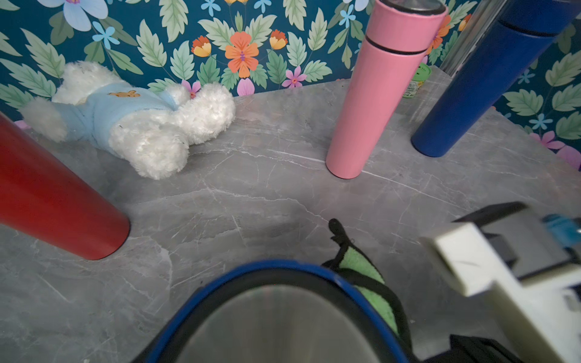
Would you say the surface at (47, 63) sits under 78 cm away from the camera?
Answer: yep
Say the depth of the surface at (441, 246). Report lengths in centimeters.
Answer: 10.4
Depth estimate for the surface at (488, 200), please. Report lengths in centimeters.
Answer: 33.8
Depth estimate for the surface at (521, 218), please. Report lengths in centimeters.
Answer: 9.9
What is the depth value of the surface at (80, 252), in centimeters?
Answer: 24.0
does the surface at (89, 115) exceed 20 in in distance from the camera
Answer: nope
